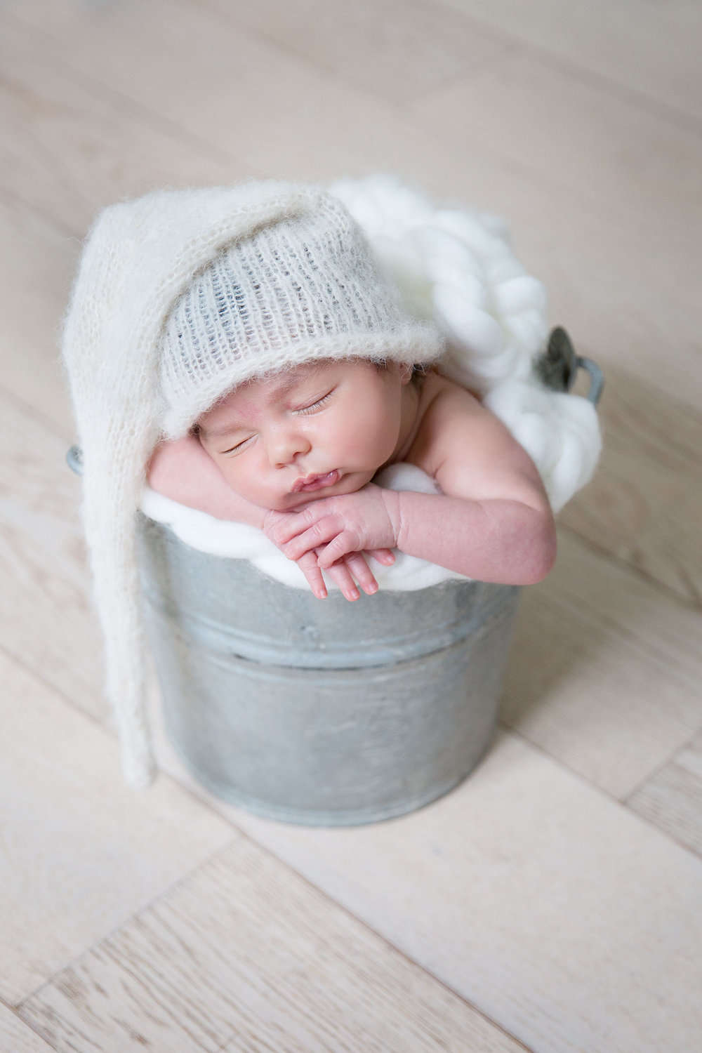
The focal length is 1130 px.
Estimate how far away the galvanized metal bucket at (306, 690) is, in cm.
88.2
